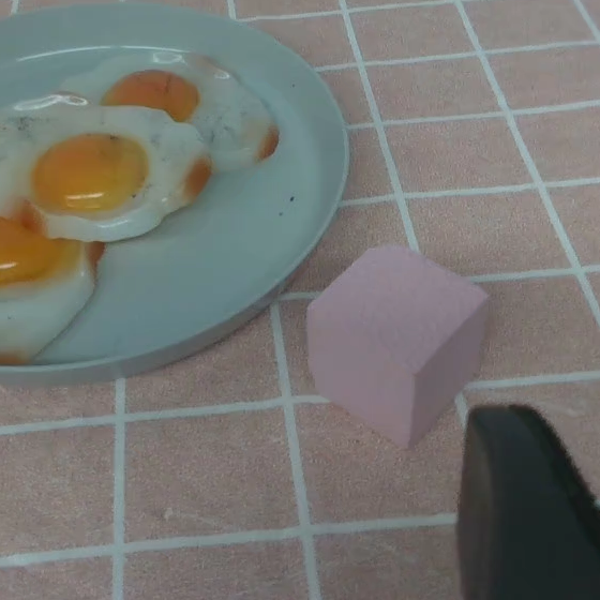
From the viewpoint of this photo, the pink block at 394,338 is 24.6 cm away.
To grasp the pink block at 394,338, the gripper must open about 4.7 cm.
